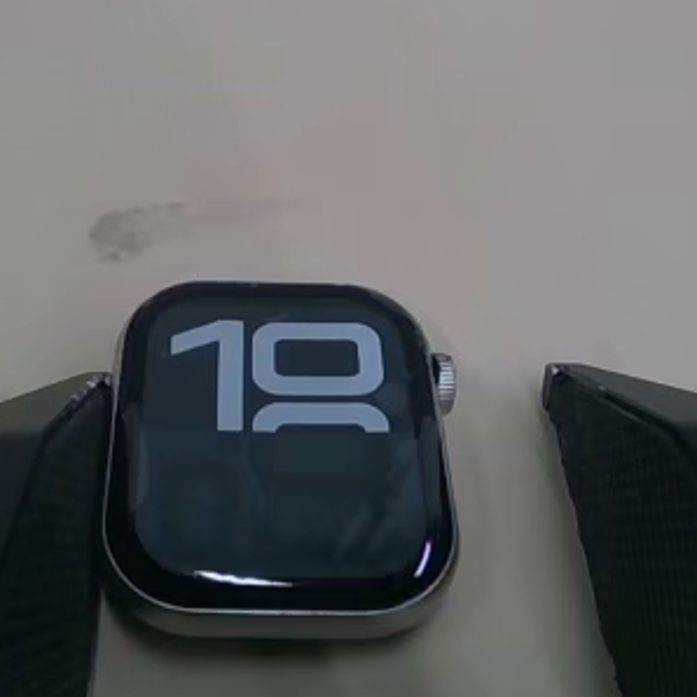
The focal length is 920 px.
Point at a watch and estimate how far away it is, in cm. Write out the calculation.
Pixel: (279, 506)
Endpoints: (111, 460), (445, 460)
Span in the image = 445 - 111 = 334 px
Actual span: about 3.4 cm
Depth = focal length * actual span / span in the image = 920 * 3.4 / 334 = 9.4 cm
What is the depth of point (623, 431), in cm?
8.6
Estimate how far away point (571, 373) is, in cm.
10.1
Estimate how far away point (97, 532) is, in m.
0.093
